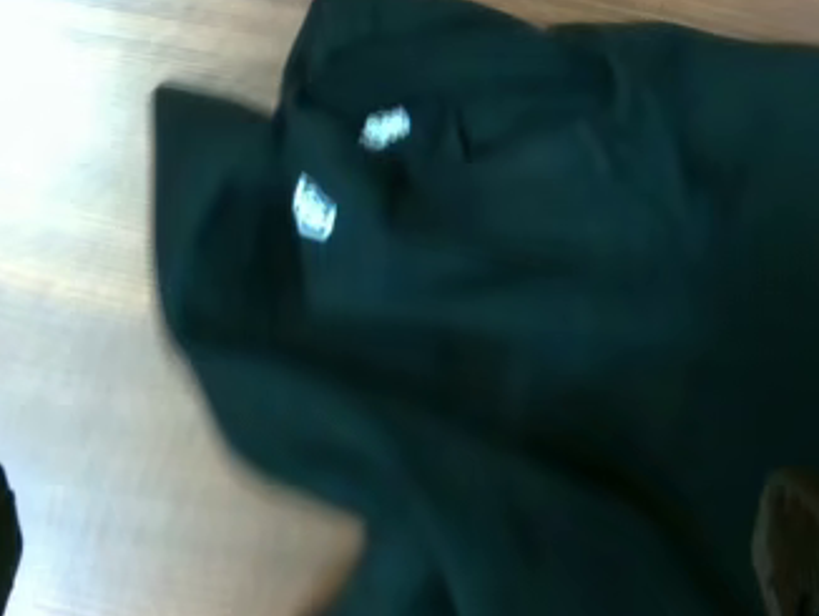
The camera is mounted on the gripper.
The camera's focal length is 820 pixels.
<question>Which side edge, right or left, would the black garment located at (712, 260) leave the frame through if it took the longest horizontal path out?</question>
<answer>Left</answer>
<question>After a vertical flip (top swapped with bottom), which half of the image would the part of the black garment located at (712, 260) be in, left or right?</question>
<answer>Right</answer>
